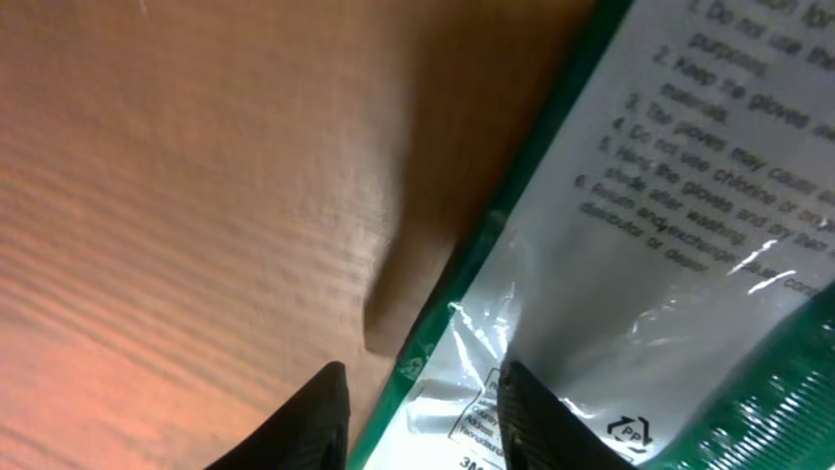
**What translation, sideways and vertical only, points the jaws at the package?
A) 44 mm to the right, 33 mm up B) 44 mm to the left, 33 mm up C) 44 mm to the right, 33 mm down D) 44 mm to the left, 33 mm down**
A) 44 mm to the right, 33 mm up

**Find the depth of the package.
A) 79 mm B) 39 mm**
A) 79 mm

